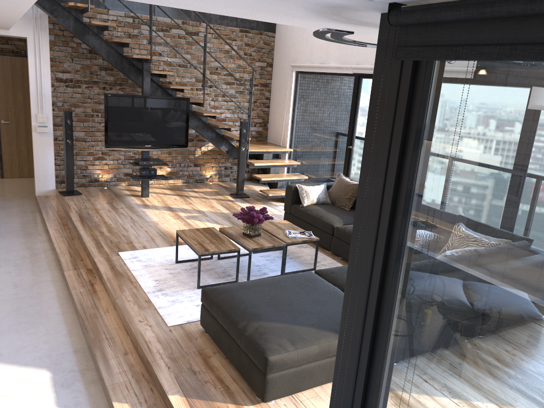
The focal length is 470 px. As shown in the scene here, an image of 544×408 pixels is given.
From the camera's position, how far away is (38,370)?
3.27 meters

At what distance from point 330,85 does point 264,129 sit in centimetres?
189

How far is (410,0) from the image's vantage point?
1.02m

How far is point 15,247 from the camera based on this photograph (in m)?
5.35

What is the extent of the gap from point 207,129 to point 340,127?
2178 millimetres

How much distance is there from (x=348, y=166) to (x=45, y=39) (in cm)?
466

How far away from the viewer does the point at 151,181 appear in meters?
7.93

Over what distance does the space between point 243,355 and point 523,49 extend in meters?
2.49

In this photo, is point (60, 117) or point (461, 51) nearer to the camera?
point (461, 51)

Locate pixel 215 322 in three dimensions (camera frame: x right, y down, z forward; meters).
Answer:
(-0.40, 0.78, 3.29)

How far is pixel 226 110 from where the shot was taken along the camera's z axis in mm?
8266

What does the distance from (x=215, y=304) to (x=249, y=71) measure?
232 inches

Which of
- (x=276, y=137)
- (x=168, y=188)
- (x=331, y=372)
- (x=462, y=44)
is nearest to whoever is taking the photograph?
(x=462, y=44)

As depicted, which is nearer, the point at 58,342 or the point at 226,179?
the point at 58,342

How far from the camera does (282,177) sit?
7.60 meters

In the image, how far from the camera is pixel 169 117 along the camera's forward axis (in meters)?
6.82

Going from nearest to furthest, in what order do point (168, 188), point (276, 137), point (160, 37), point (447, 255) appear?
point (447, 255), point (160, 37), point (168, 188), point (276, 137)

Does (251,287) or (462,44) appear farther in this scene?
(251,287)

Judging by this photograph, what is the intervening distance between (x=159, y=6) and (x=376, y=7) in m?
5.90

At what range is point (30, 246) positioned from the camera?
543cm

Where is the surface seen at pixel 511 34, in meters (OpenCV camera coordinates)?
(0.44, -0.32, 0.86)

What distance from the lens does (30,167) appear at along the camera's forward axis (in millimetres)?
8532

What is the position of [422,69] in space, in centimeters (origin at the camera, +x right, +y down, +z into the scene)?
(37, -35, 115)
